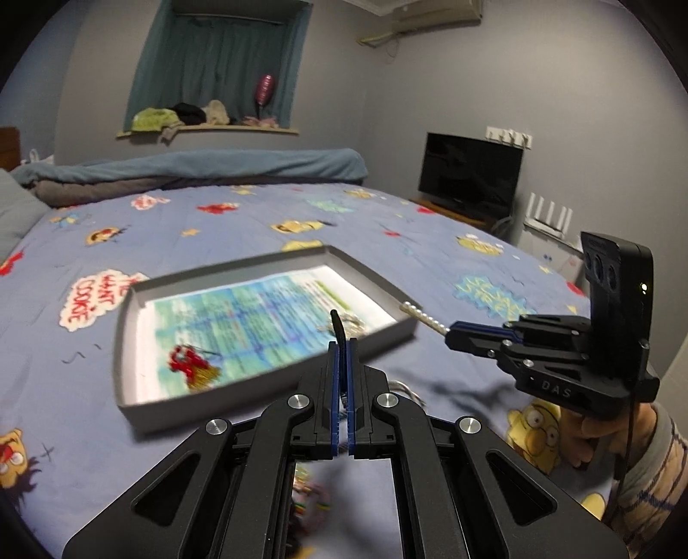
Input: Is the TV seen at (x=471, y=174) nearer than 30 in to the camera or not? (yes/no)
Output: no
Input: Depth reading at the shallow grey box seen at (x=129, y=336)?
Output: about 7.9 in
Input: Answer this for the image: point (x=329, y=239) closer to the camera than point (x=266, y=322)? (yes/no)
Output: no
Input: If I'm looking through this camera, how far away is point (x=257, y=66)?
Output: about 78.3 in
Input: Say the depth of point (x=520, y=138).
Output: about 46.6 in
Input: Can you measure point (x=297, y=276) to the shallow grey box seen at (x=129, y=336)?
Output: about 9.3 in
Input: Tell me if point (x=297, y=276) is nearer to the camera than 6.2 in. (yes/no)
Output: no
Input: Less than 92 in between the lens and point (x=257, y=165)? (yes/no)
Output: yes
